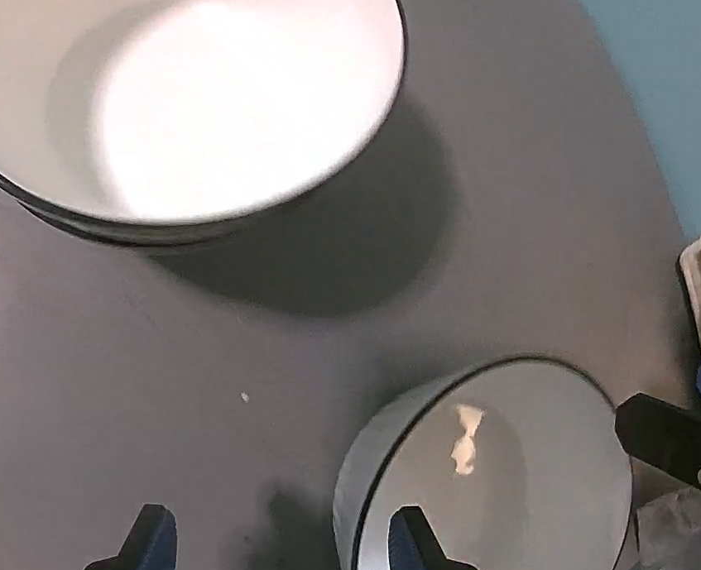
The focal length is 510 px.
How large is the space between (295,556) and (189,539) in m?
0.04

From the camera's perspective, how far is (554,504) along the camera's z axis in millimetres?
159

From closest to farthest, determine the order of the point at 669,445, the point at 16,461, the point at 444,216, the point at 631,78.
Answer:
the point at 669,445
the point at 16,461
the point at 444,216
the point at 631,78

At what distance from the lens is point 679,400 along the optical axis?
23.4cm

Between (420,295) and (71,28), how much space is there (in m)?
0.15

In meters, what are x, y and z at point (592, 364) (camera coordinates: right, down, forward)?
(0.110, 0.031, 0.210)

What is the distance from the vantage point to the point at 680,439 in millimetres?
105

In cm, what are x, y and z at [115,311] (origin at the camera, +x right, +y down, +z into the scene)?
(-7.4, 0.7, 14.9)

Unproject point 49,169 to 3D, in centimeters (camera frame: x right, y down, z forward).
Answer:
(-7.9, -3.5, 11.7)

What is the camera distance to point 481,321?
0.627ft

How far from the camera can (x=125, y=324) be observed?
0.491 ft

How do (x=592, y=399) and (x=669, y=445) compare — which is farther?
(x=592, y=399)

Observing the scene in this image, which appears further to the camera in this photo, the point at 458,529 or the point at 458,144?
the point at 458,144

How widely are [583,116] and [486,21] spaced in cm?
6.4

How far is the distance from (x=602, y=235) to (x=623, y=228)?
0.70 inches

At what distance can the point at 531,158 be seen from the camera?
20.9 cm

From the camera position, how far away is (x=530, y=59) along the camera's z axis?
0.22 meters

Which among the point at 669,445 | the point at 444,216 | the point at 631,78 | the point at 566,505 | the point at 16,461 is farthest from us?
the point at 631,78

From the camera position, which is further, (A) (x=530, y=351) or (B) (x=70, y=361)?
(A) (x=530, y=351)

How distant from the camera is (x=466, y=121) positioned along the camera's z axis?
0.20 metres

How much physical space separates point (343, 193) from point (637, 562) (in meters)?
0.24

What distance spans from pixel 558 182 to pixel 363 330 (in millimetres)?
117

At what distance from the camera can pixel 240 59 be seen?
145mm
